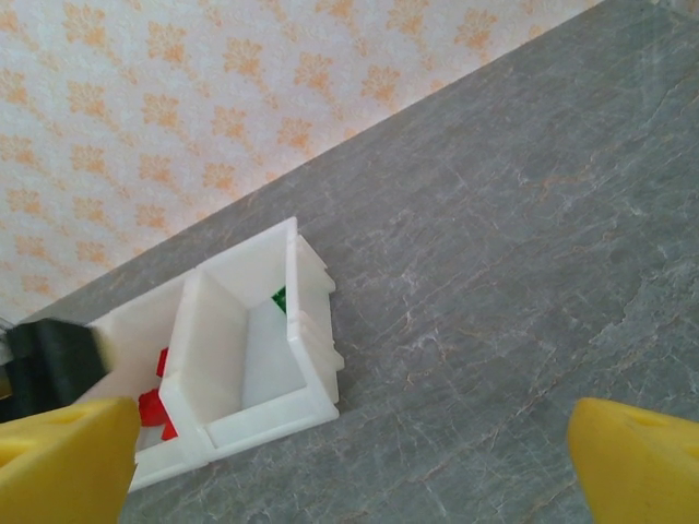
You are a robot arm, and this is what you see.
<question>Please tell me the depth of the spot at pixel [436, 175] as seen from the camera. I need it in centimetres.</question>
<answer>46.8 centimetres</answer>
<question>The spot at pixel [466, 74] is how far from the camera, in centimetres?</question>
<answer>58.0 centimetres</answer>
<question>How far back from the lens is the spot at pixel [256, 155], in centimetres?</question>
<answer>65.3 centimetres</answer>
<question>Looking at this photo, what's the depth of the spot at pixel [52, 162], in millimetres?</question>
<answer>630 millimetres</answer>
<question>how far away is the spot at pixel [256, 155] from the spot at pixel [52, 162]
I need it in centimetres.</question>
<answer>30.0 centimetres</answer>
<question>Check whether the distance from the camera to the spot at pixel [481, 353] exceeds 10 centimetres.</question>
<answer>yes</answer>
